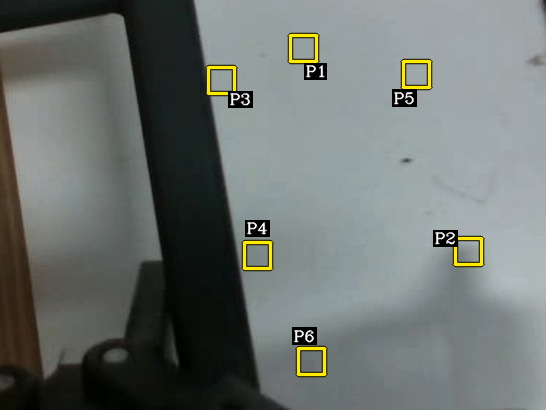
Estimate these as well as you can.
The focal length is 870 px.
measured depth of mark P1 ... 9.6 in
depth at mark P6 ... 9.4 in
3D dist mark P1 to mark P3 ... 1.0 in
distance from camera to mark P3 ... 9.6 in
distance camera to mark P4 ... 9.5 in
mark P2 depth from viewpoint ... 9.4 in
